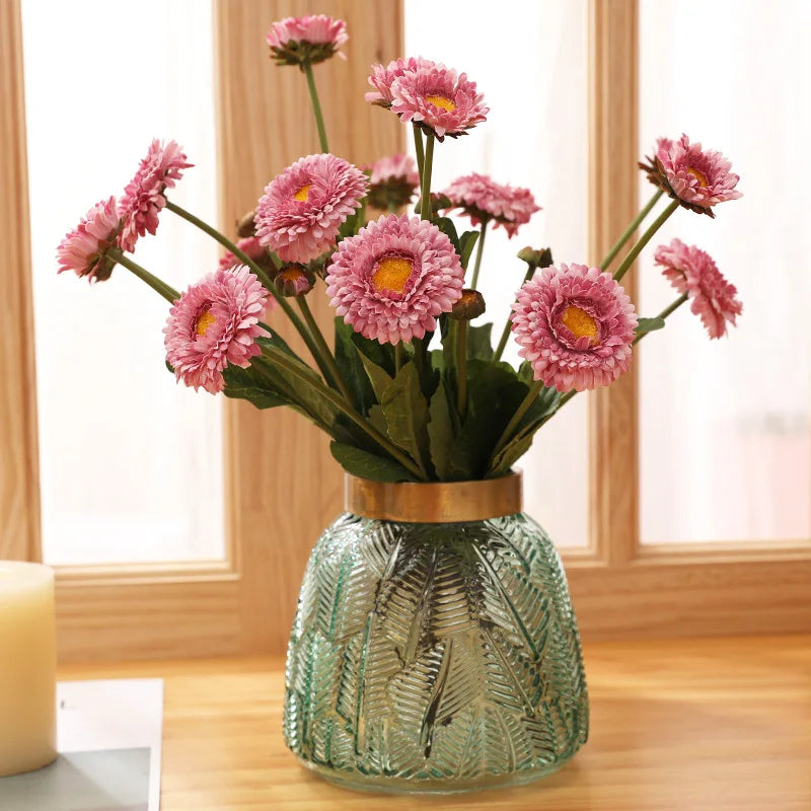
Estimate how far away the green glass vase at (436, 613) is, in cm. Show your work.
Edge pixels: (436, 482), (436, 790)
True size ≈ 15.8 cm
Apparent size = 790 - 482 = 308 px
Focal length ≈ 2830 px
Depth = focal length × true size / apparent size = 2830 × 15.8 / 308 = 145.2 cm
